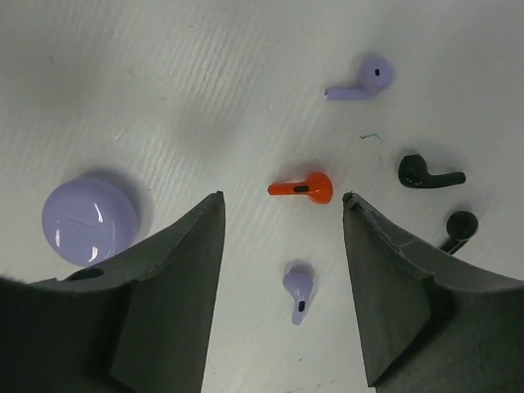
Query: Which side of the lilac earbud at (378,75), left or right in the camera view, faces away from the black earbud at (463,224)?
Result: left
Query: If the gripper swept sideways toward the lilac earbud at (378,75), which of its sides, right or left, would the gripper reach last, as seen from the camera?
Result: right
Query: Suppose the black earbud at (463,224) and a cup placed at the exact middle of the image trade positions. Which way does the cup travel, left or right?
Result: right
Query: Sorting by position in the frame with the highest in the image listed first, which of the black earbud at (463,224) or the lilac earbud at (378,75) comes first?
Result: the lilac earbud
